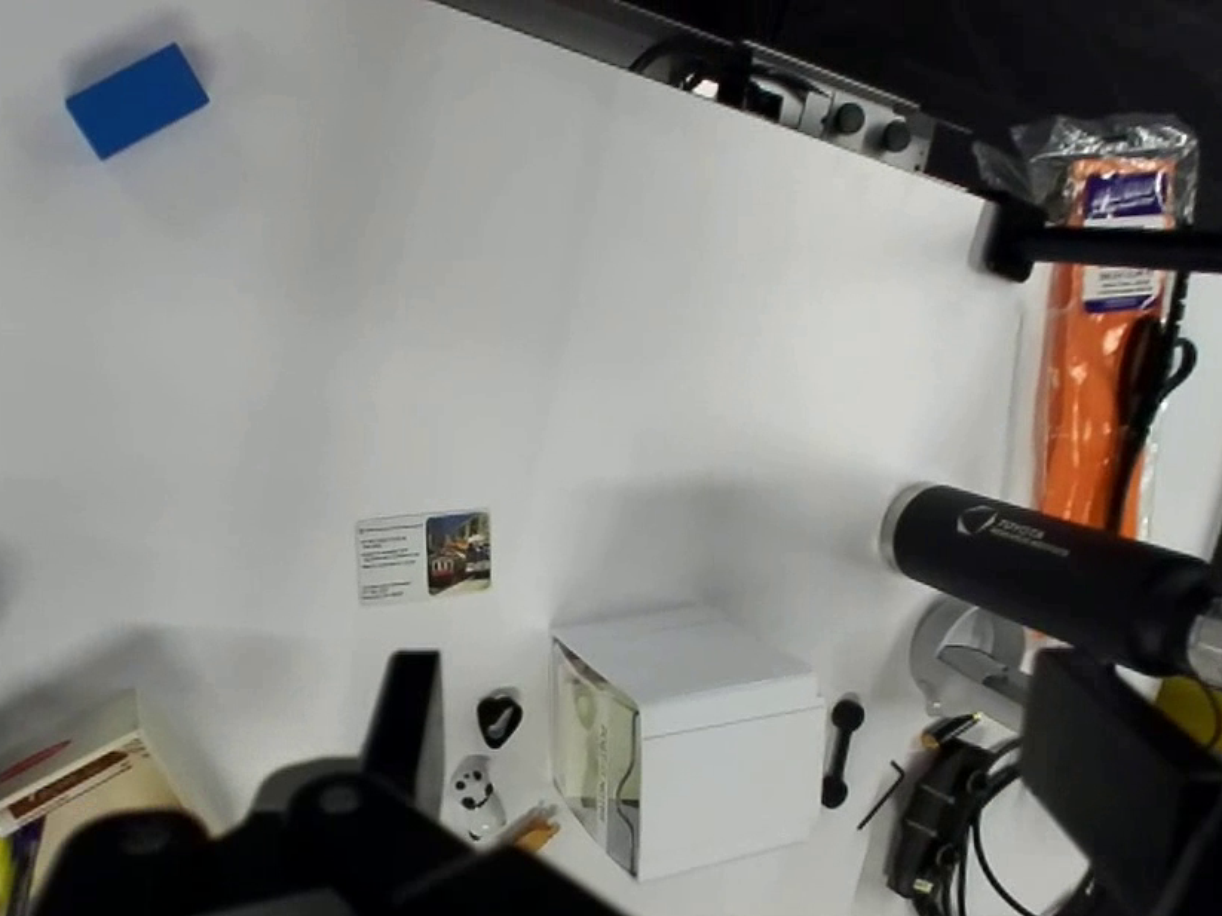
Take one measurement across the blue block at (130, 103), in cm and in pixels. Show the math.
Physical size ≈ 6.0 cm
Opposite edges: (82, 130), (192, 71)
Size in pixels = √((192 − 82)² + (130 − 71)²) = 125 px
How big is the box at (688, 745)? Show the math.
Physical size ≈ 16.1 cm
Opposite edges: (669, 612), (706, 865)
Size in pixels = √((706 − 669)² + (865 − 612)²) = 256 px
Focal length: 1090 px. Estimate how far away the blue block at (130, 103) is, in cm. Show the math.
Distance = focal length × physical size ÷ size in pixels = 1090 × 6.0 ÷ 125 = 52.3 cm
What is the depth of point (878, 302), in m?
0.730
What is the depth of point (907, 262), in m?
0.729
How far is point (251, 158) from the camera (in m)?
0.571
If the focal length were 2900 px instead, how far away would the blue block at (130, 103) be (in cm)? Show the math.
Distance = focal length × physical size ÷ size in pixels = 2900 × 6.0 ÷ 125 = 139.2 cm
